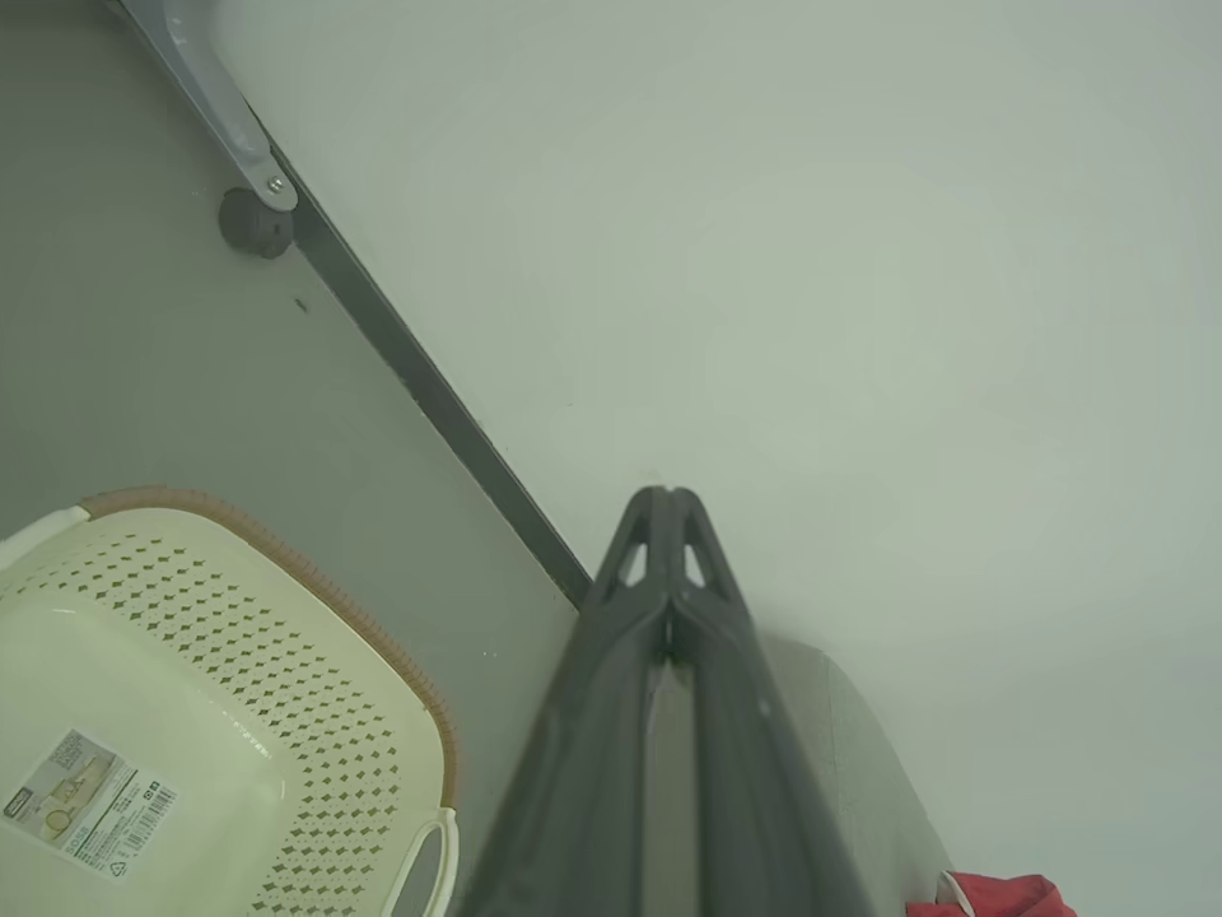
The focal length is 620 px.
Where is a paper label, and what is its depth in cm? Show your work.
Position in the image: (92, 804)
Endpoints: (34, 772), (150, 838)
Apparent size = √((150 - 34)² + (838 - 772)²) = 133 px
True size ≈ 8.0 cm
Distance = focal length × true size / apparent size = 620 × 8.0 / 133 = 37.3 cm
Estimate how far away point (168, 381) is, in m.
0.48
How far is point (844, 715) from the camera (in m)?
0.71
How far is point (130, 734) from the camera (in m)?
0.40
